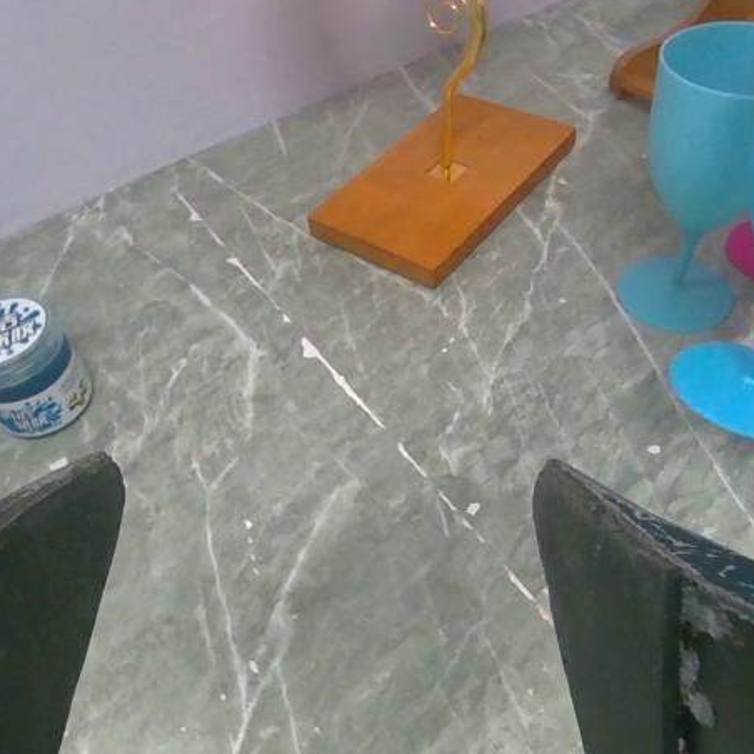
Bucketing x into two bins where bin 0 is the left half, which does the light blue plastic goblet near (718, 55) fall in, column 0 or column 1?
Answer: column 1
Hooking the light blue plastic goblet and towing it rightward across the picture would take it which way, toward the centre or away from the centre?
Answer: away from the centre
